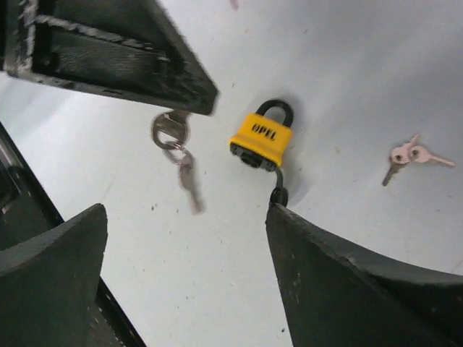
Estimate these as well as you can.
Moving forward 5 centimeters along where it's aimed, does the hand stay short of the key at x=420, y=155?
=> Yes.
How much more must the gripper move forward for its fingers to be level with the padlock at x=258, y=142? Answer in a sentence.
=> For the fingertips to be even with the padlock at x=258, y=142, the arm must advance 11 centimeters.
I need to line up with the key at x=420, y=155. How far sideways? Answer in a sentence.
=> The arm's lateral step to align the jaws with the key at x=420, y=155 is 19 centimeters to the right.
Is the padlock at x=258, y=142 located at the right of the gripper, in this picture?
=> Yes.
